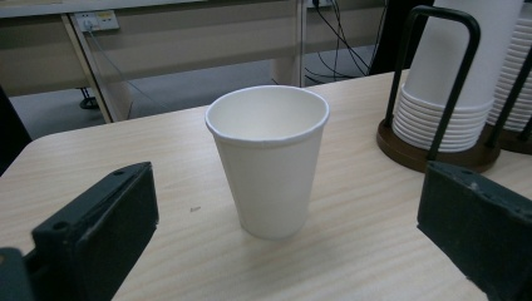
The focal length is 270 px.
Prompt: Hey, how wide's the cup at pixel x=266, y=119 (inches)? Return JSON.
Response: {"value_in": 2.3}

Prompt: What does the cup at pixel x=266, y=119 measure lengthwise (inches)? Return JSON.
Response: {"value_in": 4.1}

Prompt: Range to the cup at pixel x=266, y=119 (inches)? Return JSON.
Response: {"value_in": 8.0}

